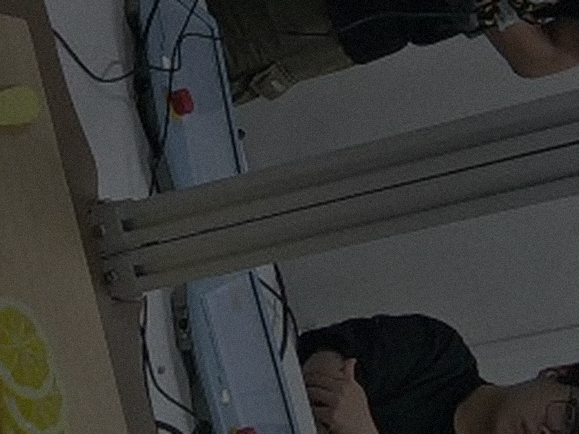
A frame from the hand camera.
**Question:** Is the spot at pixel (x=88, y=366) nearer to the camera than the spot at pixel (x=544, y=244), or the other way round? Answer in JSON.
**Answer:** {"value": "spot at pixel (x=88, y=366)"}

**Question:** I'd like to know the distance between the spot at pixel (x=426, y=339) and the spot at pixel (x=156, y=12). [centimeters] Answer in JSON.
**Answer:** {"value_cm": 79.5}

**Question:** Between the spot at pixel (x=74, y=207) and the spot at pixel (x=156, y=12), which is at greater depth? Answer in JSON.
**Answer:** {"value": "spot at pixel (x=156, y=12)"}

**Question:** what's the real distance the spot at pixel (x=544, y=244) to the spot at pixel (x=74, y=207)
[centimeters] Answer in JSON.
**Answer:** {"value_cm": 198.4}

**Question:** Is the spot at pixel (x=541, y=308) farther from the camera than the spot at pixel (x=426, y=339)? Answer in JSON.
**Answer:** {"value": true}

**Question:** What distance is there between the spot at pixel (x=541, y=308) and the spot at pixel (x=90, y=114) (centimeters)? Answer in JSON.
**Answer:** {"value_cm": 177.1}

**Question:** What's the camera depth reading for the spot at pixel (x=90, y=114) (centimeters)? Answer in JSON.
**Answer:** {"value_cm": 97.6}

